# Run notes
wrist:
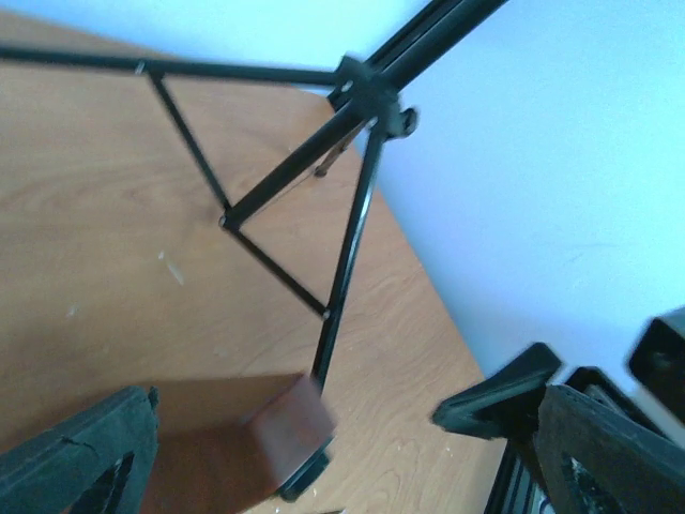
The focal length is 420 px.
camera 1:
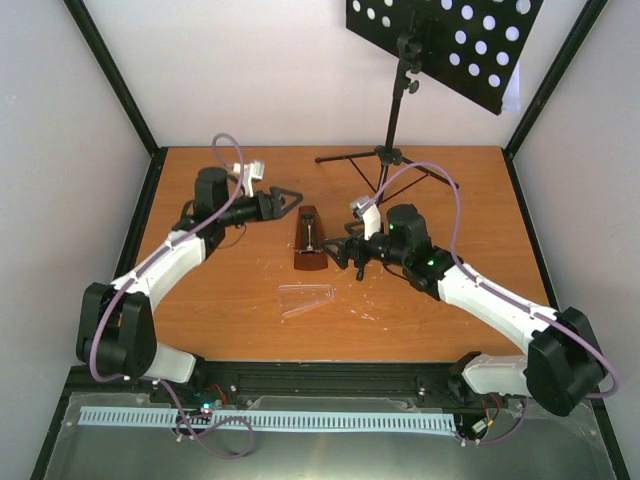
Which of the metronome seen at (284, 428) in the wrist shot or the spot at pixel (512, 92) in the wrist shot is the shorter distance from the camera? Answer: The metronome seen at (284, 428) in the wrist shot is closer to the camera.
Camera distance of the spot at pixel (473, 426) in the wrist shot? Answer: Depth: 23.4 centimeters.
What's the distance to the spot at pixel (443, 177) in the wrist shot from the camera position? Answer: Somewhere near 77.0 centimeters.
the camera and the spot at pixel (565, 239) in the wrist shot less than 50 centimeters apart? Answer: no
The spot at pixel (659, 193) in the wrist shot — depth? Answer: It's 60.9 centimeters away.
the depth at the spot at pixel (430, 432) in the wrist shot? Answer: Estimated at 54.7 centimeters.
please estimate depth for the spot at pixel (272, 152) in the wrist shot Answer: 57.8 centimeters from the camera.
